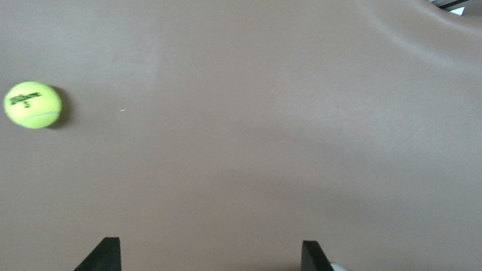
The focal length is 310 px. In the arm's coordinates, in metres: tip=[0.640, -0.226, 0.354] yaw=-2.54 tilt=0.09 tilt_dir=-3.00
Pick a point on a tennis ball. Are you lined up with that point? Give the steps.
Tennis ball: at (32, 102)
Spot straight below the gripper: (208, 152)
Gap right in the image ≈ -0.245 m
Gap up in the image ≈ 0.089 m
Image right, in the arm's axes = (cos(yaw), sin(yaw)) = (cos(-2.54), sin(-2.54)) = (-0.824, -0.566)
Image up, in the arm's axes = (-sin(yaw), cos(yaw)) = (0.566, -0.824)
Move = gap right * image right + gap up * image up = -0.245 * (-0.824, -0.566) + 0.089 * (0.566, -0.824) = (0.252, 0.065) m
Target = tip + move = (0.640, -0.226) + (0.252, 0.065) = (0.892, -0.161) m
Length of the move = sqrt(0.252^2 + 0.065^2) = 0.260 m
Lined up (within 0.02 m)? 0.260 >= 0.02, so no
